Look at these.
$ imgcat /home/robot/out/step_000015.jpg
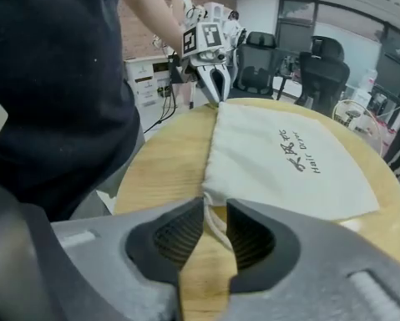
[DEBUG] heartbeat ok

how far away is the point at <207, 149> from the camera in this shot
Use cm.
20.5cm
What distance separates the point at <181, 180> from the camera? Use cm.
17.3cm
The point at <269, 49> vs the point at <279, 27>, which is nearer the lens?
the point at <269, 49>
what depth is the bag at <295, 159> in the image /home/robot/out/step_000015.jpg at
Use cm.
17.2cm
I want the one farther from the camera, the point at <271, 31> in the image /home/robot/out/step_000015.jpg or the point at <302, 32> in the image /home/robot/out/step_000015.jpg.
the point at <271, 31> in the image /home/robot/out/step_000015.jpg
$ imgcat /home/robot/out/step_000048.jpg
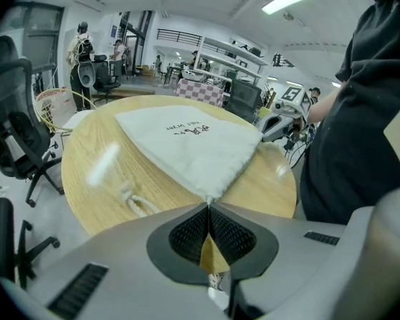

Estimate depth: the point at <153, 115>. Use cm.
25.2cm
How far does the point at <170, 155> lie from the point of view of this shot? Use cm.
14.8cm
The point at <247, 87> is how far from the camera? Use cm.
126.0cm
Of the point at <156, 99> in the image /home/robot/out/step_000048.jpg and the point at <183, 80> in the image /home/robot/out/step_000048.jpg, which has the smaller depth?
the point at <156, 99> in the image /home/robot/out/step_000048.jpg
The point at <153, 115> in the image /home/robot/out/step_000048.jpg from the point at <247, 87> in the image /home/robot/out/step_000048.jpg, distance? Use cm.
159.1cm
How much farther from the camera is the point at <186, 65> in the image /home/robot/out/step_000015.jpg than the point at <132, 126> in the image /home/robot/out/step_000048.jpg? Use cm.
3.9cm
